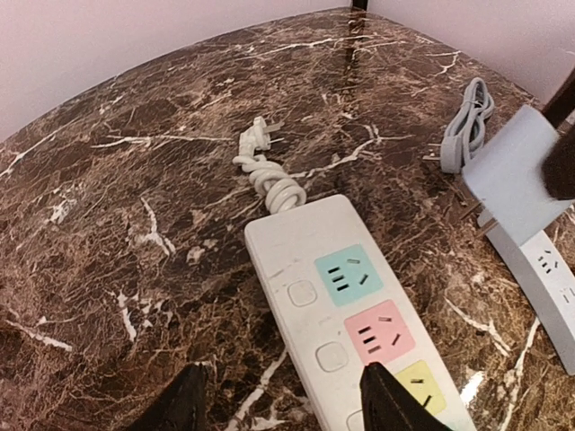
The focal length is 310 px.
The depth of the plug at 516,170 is 3.6 inches.
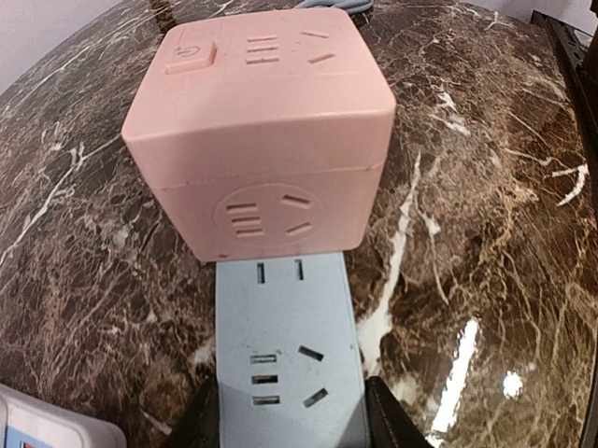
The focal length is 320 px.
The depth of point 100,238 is 6.2 inches.
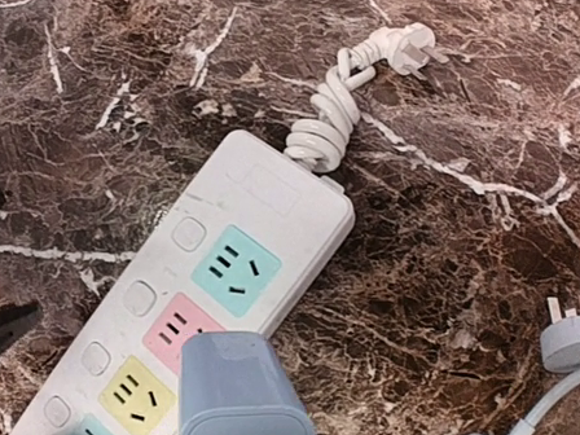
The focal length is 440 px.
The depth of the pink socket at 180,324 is 8.2 inches.
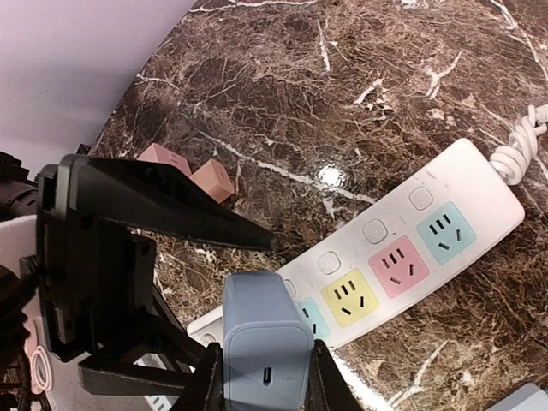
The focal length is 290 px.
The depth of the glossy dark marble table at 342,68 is 11.0 inches.
